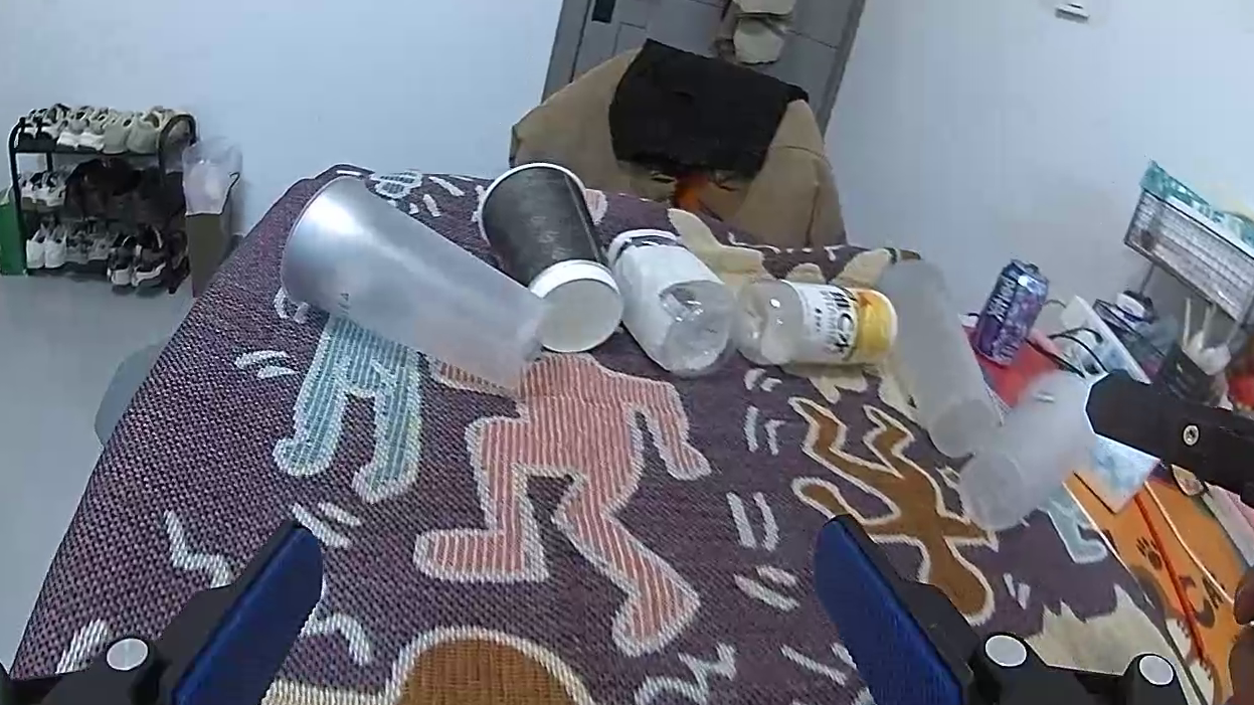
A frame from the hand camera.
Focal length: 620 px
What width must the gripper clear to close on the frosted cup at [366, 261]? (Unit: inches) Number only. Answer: 2.6
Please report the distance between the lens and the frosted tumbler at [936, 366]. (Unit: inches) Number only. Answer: 16.4
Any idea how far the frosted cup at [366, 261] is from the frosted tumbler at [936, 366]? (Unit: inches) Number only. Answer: 16.3
